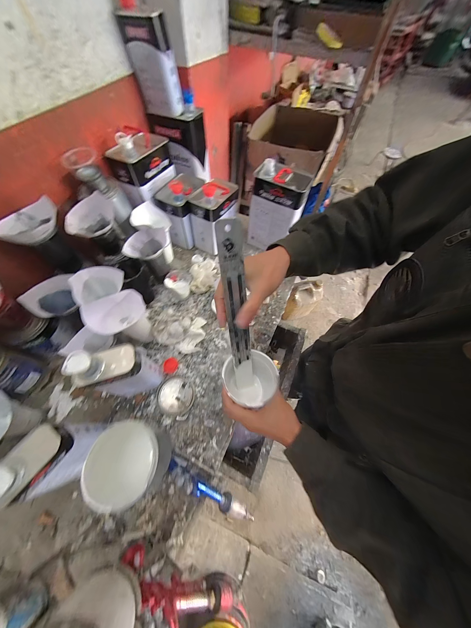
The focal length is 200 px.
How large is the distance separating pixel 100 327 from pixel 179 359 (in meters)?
0.215

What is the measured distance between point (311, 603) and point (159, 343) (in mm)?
1377

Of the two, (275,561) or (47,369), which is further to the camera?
(275,561)

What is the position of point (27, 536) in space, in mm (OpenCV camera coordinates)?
(-426, 456, 407)

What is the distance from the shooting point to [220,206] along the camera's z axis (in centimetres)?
64.0

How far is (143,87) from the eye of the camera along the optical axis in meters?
0.577

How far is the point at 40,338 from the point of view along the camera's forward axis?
489 millimetres

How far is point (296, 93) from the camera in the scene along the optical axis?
133.6cm

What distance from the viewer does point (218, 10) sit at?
0.587m

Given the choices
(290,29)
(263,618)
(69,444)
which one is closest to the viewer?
(69,444)

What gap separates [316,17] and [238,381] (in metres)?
1.091

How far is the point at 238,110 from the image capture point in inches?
54.46

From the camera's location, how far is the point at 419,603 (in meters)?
0.209

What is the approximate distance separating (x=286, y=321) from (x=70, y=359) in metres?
1.350

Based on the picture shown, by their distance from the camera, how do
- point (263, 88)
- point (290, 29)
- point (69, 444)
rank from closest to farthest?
point (69, 444) < point (290, 29) < point (263, 88)

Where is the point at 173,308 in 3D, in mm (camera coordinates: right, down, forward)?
(-200, -16, 639)

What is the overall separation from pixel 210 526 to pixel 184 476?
0.978 m

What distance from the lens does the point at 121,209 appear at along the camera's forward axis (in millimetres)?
576

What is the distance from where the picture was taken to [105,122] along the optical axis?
21.33 inches

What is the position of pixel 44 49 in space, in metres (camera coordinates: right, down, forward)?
(-0.383, -0.529, 0.398)

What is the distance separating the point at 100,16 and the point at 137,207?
377 mm

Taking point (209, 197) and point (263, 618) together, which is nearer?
point (209, 197)

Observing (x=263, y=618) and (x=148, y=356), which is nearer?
(x=148, y=356)
